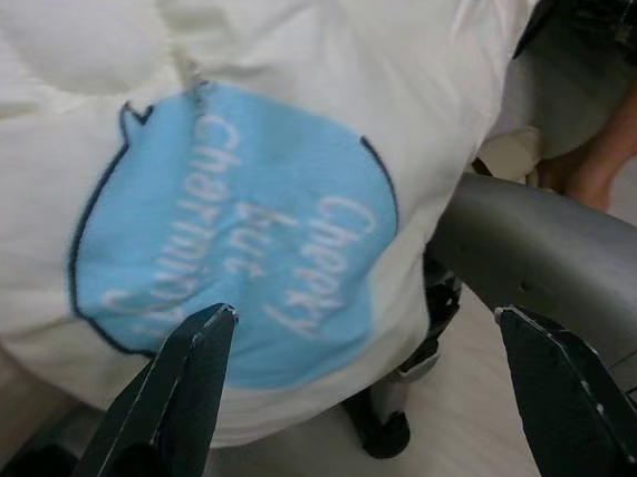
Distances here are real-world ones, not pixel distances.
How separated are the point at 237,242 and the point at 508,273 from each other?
0.703 feet

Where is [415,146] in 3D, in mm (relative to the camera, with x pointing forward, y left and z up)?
(163, -35, 33)

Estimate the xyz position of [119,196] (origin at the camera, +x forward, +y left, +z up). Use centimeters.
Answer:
(11.5, 5.0, 1.1)

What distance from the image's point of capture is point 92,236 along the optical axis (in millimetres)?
114

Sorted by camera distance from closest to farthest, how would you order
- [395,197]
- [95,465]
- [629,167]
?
1. [95,465]
2. [395,197]
3. [629,167]

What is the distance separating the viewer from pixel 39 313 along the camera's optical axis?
116mm

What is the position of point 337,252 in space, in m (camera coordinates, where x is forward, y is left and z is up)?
(0.142, -0.006, -0.004)

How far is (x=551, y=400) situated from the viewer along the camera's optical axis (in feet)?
0.281

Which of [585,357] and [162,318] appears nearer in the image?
[585,357]

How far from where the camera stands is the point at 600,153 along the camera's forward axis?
83.4cm

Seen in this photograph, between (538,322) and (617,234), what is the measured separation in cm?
19.7

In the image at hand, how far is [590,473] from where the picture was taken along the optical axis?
7.2 cm

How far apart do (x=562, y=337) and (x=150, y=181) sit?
0.338 feet

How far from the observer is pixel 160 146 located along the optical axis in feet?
0.393

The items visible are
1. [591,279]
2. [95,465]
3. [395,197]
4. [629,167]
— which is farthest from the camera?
[629,167]

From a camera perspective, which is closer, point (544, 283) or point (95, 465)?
point (95, 465)

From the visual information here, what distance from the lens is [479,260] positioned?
12.04 inches

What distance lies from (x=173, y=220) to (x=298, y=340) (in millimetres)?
56

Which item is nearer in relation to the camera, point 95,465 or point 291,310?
point 95,465

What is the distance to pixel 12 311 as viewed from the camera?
0.116 m

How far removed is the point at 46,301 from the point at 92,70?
60 mm

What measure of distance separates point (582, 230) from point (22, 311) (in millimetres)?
271

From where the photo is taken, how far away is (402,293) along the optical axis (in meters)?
0.193
